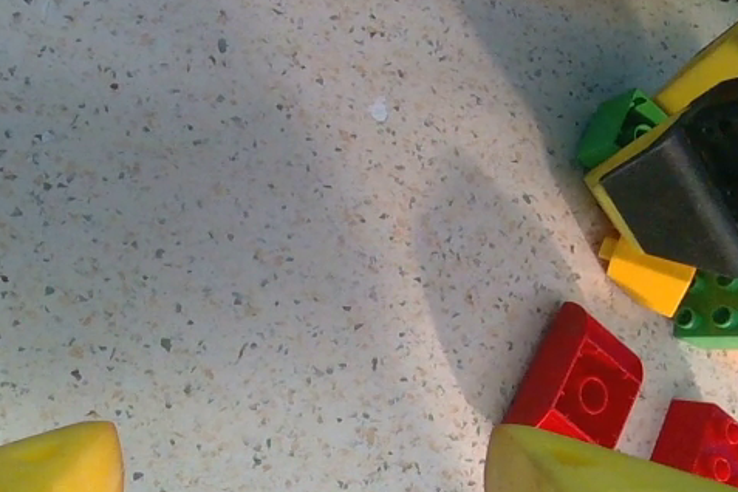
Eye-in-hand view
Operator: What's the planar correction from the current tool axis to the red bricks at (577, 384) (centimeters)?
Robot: 9.9 to the right, then 7.2 down
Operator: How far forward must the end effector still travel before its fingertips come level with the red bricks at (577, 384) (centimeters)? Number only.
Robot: 10.2
